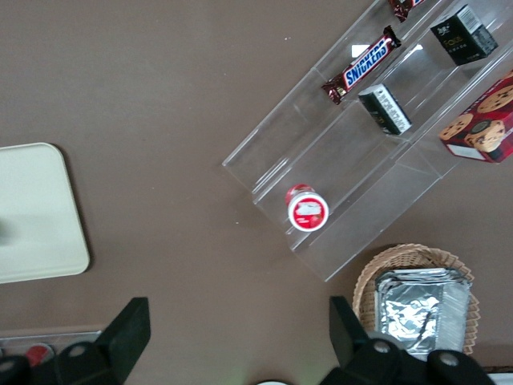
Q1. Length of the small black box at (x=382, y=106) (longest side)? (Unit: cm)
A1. 7.8cm

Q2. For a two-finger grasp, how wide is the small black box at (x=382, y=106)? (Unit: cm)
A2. 4.1cm

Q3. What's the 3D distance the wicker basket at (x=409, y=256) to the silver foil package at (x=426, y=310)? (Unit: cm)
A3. 10.4cm

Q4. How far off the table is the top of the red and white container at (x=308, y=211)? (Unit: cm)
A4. 17.3cm

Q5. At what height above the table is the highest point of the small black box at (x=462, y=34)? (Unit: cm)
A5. 14.7cm

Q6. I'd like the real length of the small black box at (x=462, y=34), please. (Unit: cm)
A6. 7.2cm

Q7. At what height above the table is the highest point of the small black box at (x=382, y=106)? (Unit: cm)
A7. 14.5cm

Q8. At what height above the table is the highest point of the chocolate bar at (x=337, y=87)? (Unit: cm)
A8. 5.1cm

